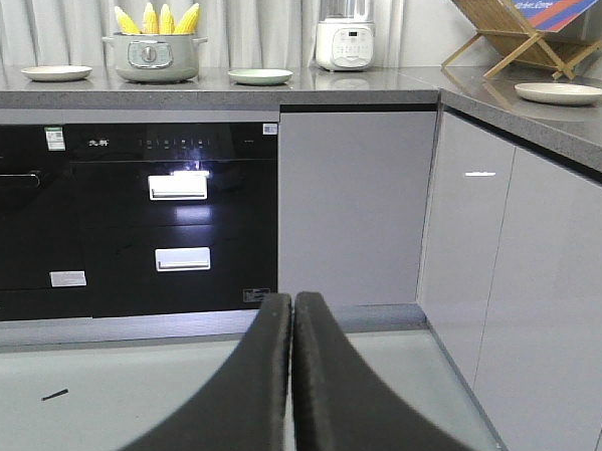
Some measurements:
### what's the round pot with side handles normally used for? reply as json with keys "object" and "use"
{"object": "pot", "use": "cooking food"}

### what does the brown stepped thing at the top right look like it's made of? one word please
wood

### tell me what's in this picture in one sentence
it's a kitchen-like scene with a long grey counter holding dishes and other items, above black and grey cabinet fronts, with a dark gripper poking up from the bottom.

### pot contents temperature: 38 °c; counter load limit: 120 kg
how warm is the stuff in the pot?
the pot's contents are at 38 °c.

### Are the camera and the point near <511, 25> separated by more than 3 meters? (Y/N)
N

